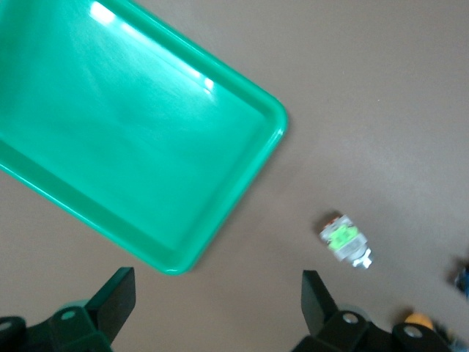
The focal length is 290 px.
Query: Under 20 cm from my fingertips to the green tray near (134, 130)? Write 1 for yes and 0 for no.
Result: 0
